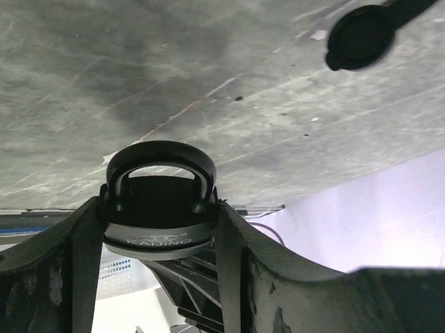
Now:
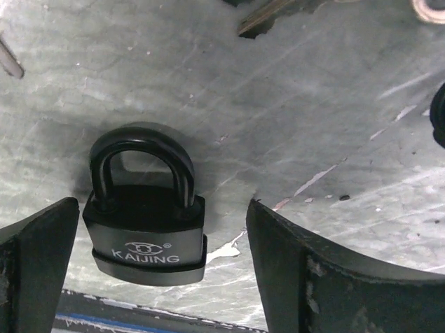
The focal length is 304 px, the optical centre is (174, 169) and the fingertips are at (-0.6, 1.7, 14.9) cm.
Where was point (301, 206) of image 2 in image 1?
[206, 106]
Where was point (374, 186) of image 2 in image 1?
[260, 89]
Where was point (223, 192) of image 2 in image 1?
[148, 95]
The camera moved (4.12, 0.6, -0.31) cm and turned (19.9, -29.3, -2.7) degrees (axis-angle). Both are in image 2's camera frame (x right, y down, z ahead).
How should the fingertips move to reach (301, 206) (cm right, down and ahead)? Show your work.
Match in image 1: (206, 106)
Lens distortion: small
With the camera's turn undone = (206, 106) rotated by (-19.9, 29.3, 2.7) degrees = (390, 220)
Disparity in x = 390 − 301 = 89 px
Pixels from centre = 390 − 174 = 216 px
Depth = (focal length × move right − pixels from centre × move ahead) ÷ disparity = (304 × 4.12 − 216 × (-0.31)) ÷ 89 = (1252.48 − (-66.96)) ÷ 89 = 1319.44 ÷ 89 = 14.8 cm
Right of the camera = (x − centre x) × depth ÷ focal length = (301 − 174) × 14.8 ÷ 304 = 6.2 cm
Down from the camera = (y − centre y) × depth ÷ focal length = (206 − 169) × 14.8 ÷ 304 = 1.8 cm
Offset = (right, down, depth) − fingertips = (6.2, 1.8, 14.8) − (-0.6, 1.7, 14.9) = (6.8, 0.1, -0.1) cm
Between the fingers? no
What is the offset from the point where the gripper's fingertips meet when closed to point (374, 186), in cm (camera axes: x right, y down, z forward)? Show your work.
Match in image 1: (260, 89)
Lens distortion: small
With the camera's turn undone = (260, 89) rotated by (-19.9, 29.3, 2.7) degrees = (475, 200)
Disparity in x = 475 − 374 = 101 px
Pixels from centre = 475 − 174 = 301 px
Depth = (focal length × move right − pixels from centre × move ahead) ÷ disparity = (304 × 4.12 − 301 × (-0.31)) ÷ 101 = (1252.48 − (-93.31)) ÷ 101 = 1345.79 ÷ 101 = 13.3 cm
Right of the camera ≈ 8.9 cm
Down from the camera ≈ 0.8 cm
Offset = (right, down, depth) − fingertips = (8.9, 0.8, 13.3) − (-0.6, 1.7, 14.9) = (9.5, -0.9, -1.6) cm
Between the fingers? no
